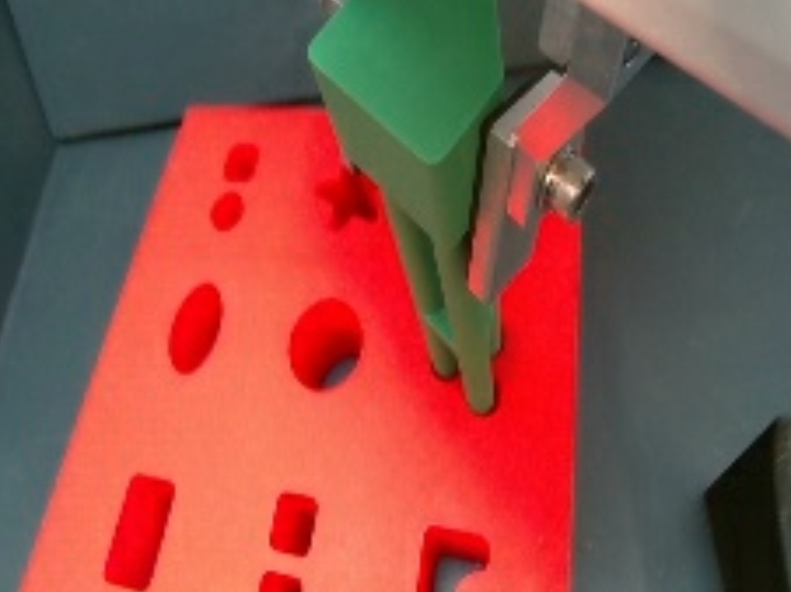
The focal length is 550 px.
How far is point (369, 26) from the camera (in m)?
0.121
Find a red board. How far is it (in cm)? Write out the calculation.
Position in the image: (229, 537)
Edges: (100, 362), (569, 519)
Apparent size = √((569 - 100)² + (519 - 362)²) = 495 px
Actual size ≈ 22.7 cm
Depth = focal length × actual size / apparent size = 550 × 22.7 / 495 = 25.2 cm
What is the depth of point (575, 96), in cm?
10.7
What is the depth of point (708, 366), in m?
0.275
